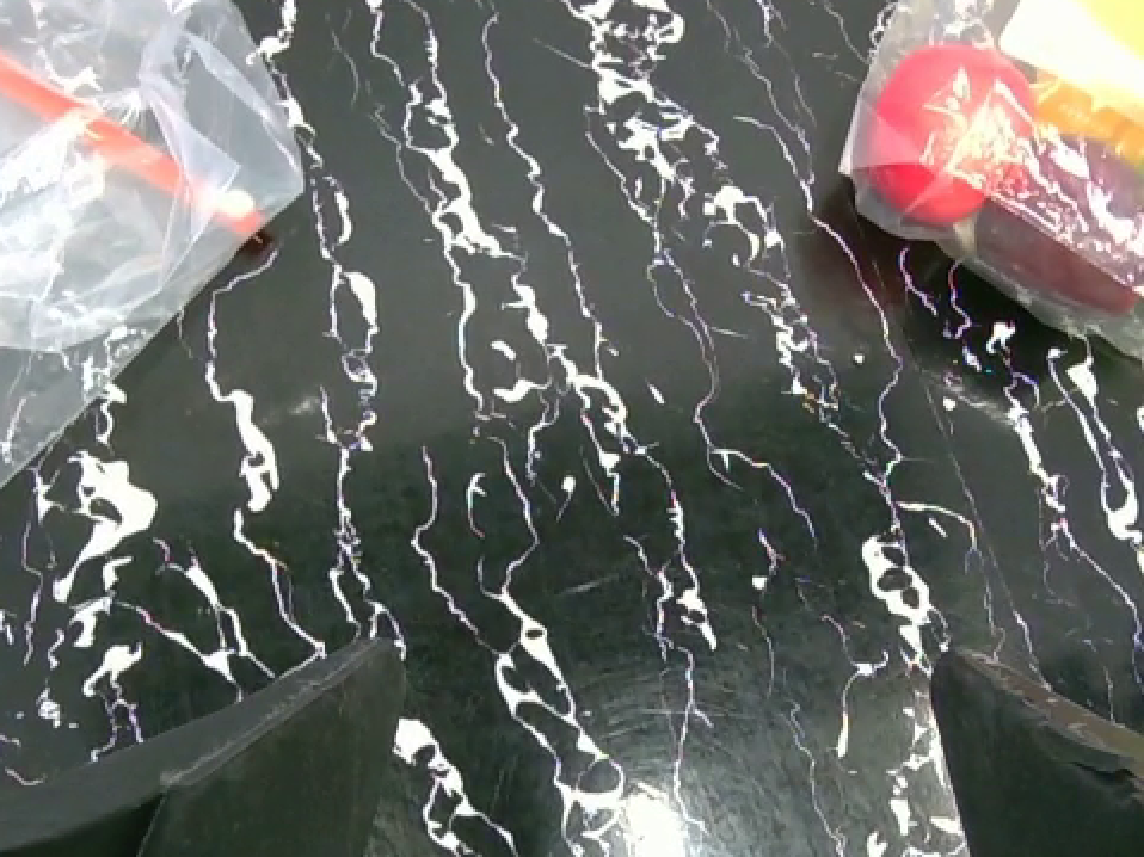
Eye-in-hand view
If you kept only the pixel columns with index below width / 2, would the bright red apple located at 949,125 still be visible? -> No
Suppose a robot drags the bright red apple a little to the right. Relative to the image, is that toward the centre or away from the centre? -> Away from the centre
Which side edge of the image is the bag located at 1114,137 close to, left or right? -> Right
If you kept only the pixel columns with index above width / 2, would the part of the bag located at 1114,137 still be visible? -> Yes
